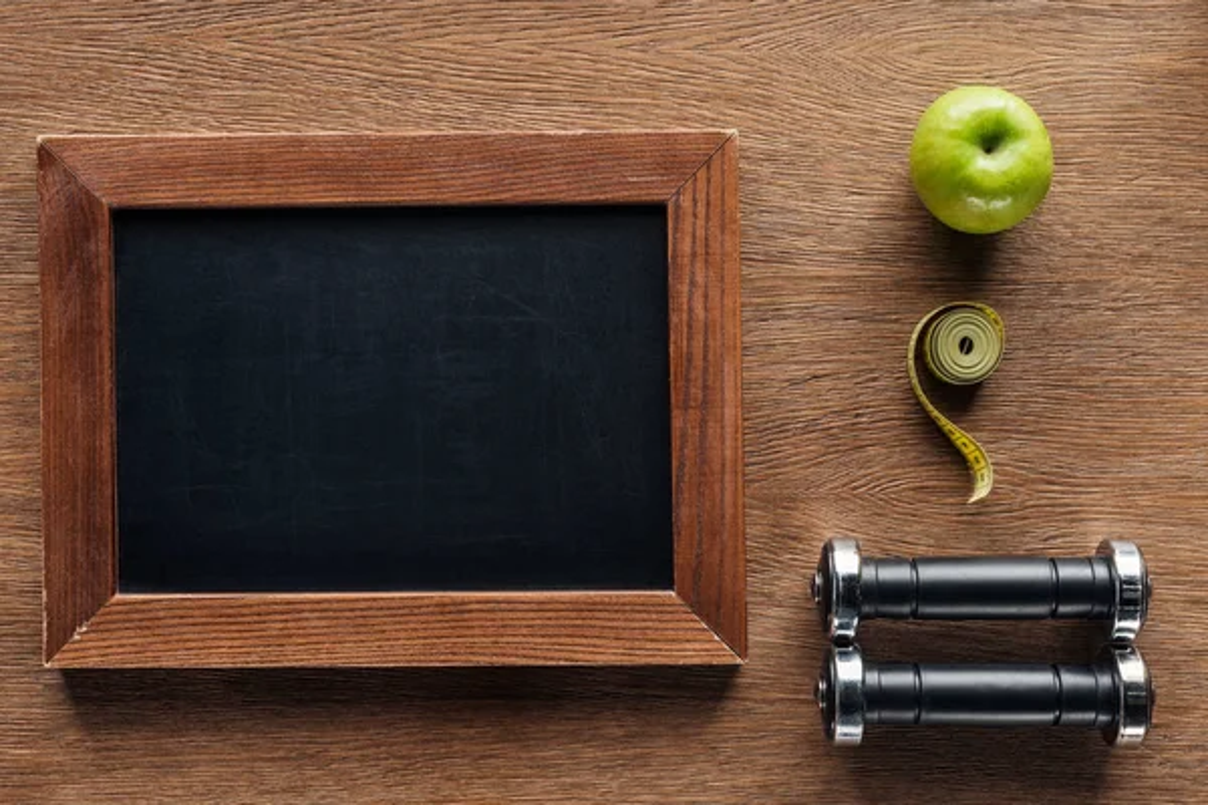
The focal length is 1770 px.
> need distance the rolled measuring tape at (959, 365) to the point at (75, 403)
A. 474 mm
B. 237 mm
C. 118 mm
A. 474 mm
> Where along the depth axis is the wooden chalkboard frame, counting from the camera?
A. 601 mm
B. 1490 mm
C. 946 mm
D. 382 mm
C. 946 mm
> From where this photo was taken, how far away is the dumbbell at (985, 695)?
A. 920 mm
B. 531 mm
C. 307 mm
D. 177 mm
A. 920 mm
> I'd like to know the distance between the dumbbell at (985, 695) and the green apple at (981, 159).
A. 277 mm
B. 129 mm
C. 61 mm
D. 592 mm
A. 277 mm
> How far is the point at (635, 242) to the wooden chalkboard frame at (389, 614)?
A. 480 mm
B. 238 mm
B. 238 mm
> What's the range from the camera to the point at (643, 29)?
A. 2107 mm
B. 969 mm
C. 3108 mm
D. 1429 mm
B. 969 mm
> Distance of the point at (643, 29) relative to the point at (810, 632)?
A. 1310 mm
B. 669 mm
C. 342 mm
C. 342 mm
